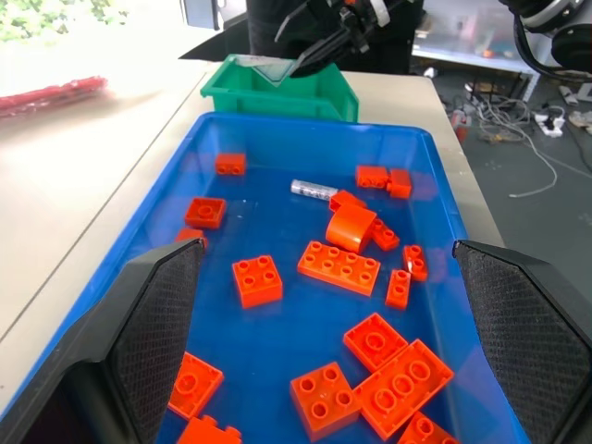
Along the camera's viewing axis, the spot at pixel (284, 424) is twenty-one centimetres out.
Given the spot at pixel (403, 387) and the spot at pixel (534, 363), the farther one from the lens is the spot at pixel (403, 387).
In the depth comparison of the spot at pixel (115, 223) and the spot at pixel (224, 81), the closer one is the spot at pixel (115, 223).
The z-distance from the camera to the spot at pixel (145, 117) is fifty-one centimetres.
distance from the spot at pixel (145, 117) to the spot at pixel (115, 223) is roughly twenty-three centimetres
The z-distance from the camera to the spot at pixel (425, 322) is twenty-six centimetres.
